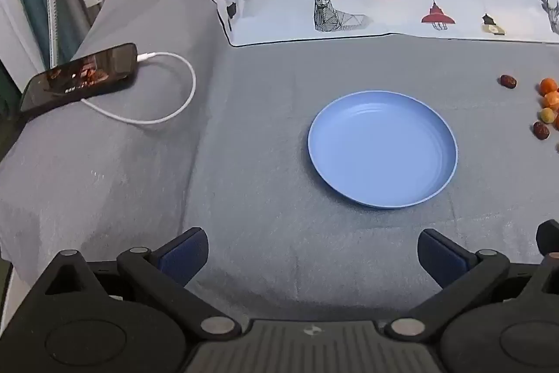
The width of the blue plate at (x=381, y=148) is 20 cm.
In camera coordinates, the blue plate at (x=381, y=148) has a depth of 43 cm.
In this image, the depth of the phone at (x=110, y=69) is roughly 30 cm.
